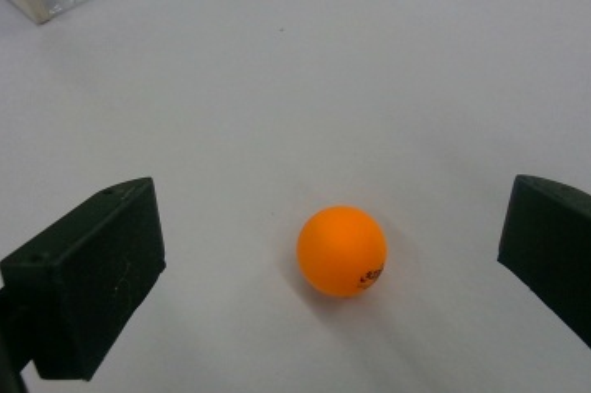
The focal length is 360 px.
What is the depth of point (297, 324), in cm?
16.7
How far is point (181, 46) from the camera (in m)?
0.264
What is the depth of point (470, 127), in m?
0.216
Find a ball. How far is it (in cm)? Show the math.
Position in the image: (339, 250)
Endpoints: (297, 251), (387, 251)
Span in the image = 387 - 297 = 90 px
Physical span ≈ 3.9 cm
Depth = focal length · physical span / span in the image = 360 · 3.9 / 90 = 15.6 cm
